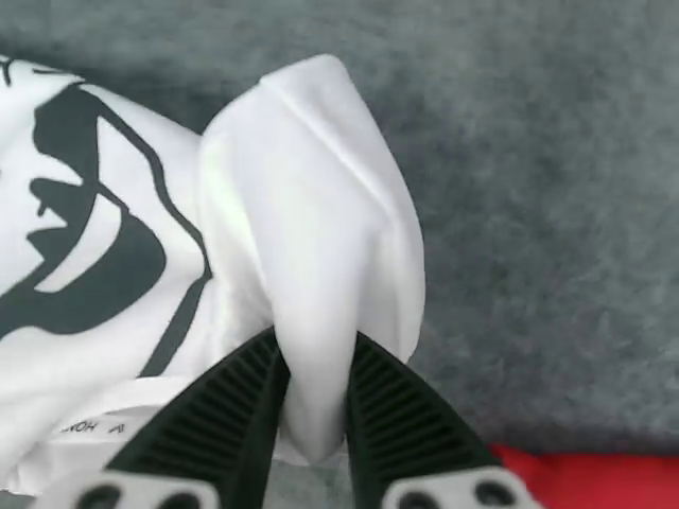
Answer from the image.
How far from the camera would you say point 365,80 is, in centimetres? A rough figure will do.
I'd say 19 cm.

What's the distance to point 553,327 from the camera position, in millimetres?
Depth: 209 mm.

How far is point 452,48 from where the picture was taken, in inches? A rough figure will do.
It's 8 in away.

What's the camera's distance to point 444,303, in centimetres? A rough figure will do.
Somewhere near 20 cm.

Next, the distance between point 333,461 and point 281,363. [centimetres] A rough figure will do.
They're about 10 cm apart.

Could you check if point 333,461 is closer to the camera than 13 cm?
Nope

